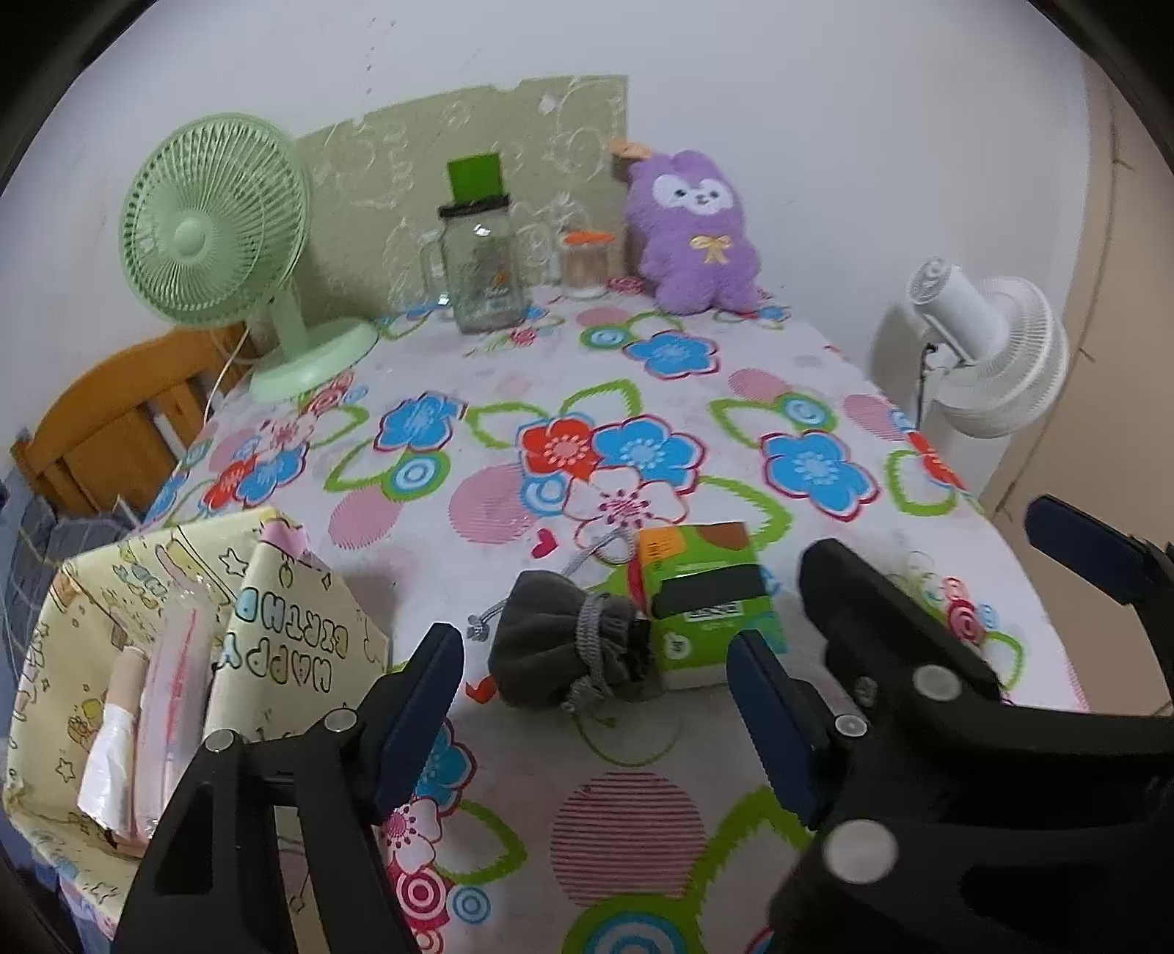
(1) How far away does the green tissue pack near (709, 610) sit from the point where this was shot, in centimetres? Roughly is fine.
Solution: 17
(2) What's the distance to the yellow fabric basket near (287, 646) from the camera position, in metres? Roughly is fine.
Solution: 0.11
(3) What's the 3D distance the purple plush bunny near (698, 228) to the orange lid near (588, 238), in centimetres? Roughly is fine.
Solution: 12
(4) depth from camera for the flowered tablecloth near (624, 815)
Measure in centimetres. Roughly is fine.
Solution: 14
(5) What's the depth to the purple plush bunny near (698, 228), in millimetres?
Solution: 391
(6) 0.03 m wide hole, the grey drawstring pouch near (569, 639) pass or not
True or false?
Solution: false
